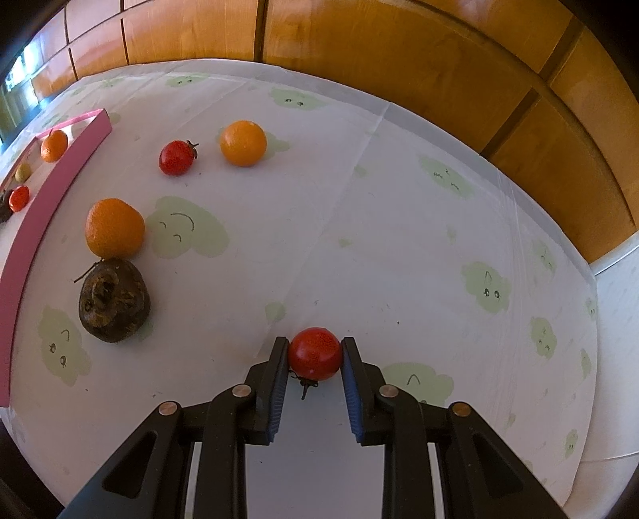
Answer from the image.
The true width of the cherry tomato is 26 millimeters.
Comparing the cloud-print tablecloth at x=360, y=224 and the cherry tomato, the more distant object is the cloud-print tablecloth.
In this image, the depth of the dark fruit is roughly 93 millimeters.
